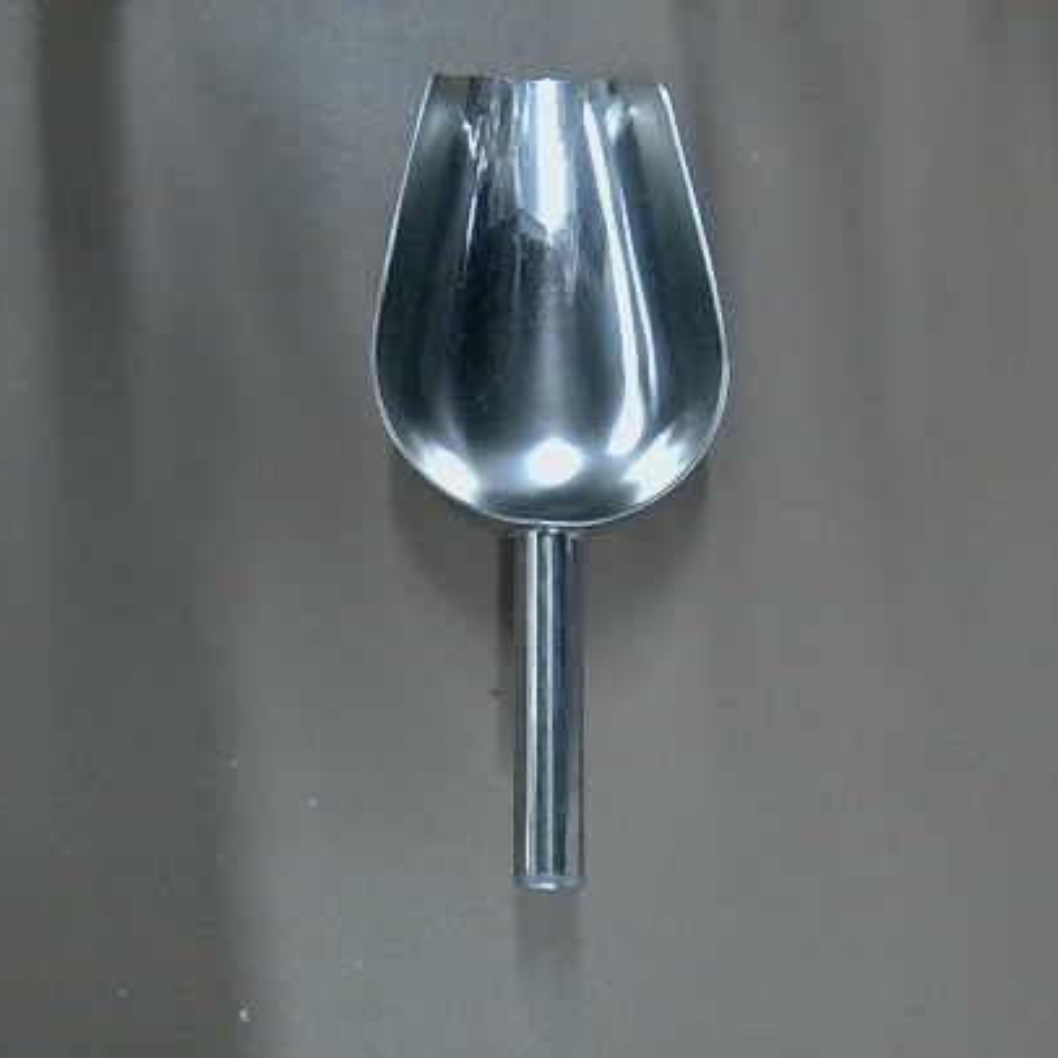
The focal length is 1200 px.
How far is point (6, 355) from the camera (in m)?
0.358
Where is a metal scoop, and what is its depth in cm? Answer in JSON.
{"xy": [551, 353], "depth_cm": 33.7}
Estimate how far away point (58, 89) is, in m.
0.359
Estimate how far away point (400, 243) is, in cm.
33.1
